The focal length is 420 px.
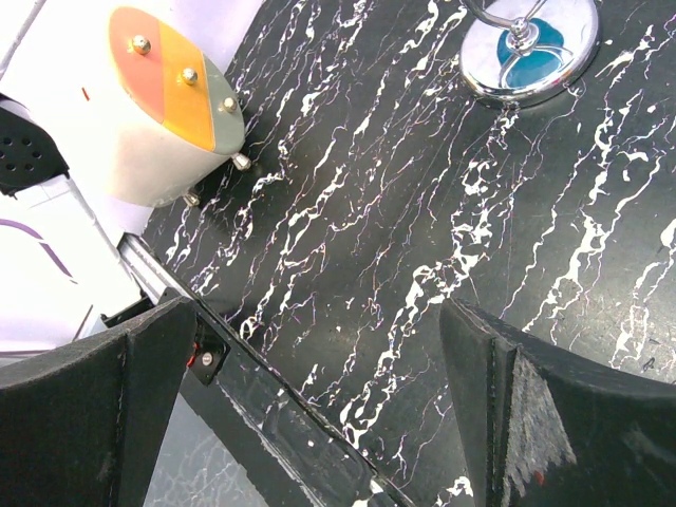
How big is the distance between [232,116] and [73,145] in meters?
0.230

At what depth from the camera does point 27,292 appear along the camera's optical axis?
2.493 ft

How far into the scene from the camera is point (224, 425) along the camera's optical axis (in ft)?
1.883

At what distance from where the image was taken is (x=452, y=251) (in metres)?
0.454

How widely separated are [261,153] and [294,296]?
10.14 inches

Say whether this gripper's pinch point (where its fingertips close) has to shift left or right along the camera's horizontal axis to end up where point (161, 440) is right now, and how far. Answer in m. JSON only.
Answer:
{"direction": "left", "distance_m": 0.042}

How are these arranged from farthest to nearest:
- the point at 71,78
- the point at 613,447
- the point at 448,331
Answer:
the point at 71,78 > the point at 448,331 > the point at 613,447

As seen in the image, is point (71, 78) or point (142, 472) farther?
point (71, 78)

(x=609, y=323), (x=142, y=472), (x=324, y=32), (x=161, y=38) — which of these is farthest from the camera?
(x=324, y=32)

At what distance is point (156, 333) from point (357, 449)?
398 mm

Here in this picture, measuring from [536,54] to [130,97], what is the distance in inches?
18.46

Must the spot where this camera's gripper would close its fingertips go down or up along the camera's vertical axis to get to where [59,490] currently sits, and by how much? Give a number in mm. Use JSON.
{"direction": "down", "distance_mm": 26}

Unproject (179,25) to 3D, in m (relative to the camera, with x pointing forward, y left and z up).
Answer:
(0.734, 0.285, 0.413)

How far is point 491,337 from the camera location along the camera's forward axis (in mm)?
103

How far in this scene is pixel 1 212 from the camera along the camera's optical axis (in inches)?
26.76

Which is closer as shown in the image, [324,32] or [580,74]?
[580,74]

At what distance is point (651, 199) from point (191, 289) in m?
0.622

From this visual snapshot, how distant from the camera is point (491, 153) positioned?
45.9 cm

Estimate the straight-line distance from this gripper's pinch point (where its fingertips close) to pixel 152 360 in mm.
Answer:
58

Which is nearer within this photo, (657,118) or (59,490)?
(59,490)

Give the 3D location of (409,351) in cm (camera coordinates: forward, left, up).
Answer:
(45.3, -7.7, -10.2)

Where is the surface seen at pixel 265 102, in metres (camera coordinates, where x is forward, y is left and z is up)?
(0.705, 0.125, 0.263)

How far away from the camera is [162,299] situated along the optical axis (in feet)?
2.383

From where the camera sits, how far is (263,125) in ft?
2.271

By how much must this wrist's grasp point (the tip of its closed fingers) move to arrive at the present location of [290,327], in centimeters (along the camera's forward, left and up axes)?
(40.3, 5.5, -7.7)

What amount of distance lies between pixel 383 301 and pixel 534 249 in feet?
0.562

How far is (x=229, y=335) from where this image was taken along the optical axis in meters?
0.613
